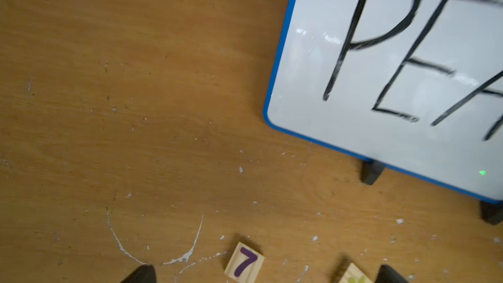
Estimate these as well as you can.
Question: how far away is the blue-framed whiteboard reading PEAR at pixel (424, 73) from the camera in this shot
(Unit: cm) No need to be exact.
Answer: Approx. 20 centimeters

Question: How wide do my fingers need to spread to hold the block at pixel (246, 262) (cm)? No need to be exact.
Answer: Approx. 3 centimeters

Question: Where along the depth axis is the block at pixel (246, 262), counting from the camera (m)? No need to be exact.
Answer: Approx. 0.22 meters

